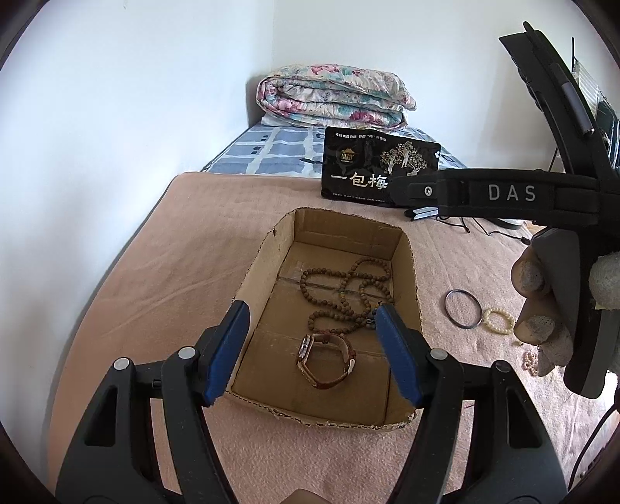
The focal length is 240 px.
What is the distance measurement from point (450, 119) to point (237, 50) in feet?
4.730

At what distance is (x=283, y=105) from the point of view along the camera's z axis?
922mm

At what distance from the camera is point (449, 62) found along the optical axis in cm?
104.3

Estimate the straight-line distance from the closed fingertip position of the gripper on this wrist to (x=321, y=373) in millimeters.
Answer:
125

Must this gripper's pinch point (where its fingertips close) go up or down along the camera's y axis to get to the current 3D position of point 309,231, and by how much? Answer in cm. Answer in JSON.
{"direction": "up", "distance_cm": 5.5}

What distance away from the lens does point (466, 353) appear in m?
0.231

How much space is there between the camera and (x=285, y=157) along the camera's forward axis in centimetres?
67.8

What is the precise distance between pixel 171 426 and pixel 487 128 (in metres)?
2.092

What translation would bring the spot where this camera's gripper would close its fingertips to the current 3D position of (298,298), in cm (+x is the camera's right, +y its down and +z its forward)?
(-1.5, 3.1, 15.7)

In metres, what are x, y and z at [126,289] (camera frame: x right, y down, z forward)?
(-0.264, 0.064, 0.264)

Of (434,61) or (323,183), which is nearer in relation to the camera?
(323,183)

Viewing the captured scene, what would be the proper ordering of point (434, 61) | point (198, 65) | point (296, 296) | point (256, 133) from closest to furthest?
point (296, 296) → point (198, 65) → point (256, 133) → point (434, 61)

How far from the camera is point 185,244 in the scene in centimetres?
34.5

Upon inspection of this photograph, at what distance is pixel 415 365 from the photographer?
0.071 m

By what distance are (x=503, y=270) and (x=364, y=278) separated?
30.6 cm

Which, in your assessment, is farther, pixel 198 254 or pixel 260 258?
pixel 198 254

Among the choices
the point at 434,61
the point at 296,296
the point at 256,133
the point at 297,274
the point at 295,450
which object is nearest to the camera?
the point at 295,450

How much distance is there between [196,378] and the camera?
0.065 metres

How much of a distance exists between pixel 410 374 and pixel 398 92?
1116 mm

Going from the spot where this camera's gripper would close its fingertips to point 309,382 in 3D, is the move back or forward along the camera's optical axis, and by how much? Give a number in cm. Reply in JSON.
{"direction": "forward", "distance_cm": 7.4}

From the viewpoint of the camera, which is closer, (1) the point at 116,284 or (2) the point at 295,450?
(2) the point at 295,450

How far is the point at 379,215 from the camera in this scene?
0.451m

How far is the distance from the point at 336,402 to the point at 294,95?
3.542ft

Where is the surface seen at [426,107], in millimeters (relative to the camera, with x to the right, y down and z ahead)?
(782, -930, 1294)

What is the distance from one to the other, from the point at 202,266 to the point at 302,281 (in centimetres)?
14.4

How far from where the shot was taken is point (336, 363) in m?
0.222

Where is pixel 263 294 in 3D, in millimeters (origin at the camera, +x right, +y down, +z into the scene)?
(-55, 57, 270)
